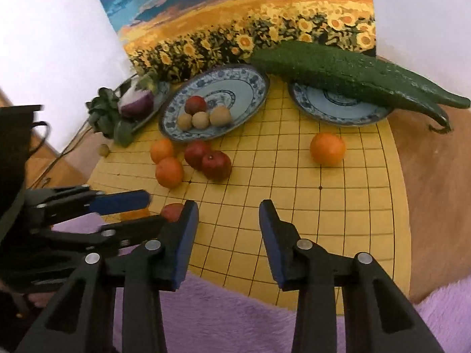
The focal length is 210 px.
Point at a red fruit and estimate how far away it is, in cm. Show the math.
Pixel: (216, 164)
Edge pixels: (216, 150), (216, 180)
Size in pixels = 180 − 150 = 30 px
Real size ≈ 2.9 cm
Distance from the camera = focal length × real size ÷ size in pixels = 210 × 2.9 ÷ 30 = 20.3 cm
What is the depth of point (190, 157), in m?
0.22
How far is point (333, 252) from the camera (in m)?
0.14
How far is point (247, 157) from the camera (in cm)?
22.7
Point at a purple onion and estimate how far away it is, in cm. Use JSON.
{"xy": [136, 105], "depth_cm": 31.0}
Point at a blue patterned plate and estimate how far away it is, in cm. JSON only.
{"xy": [326, 106], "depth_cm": 22.6}
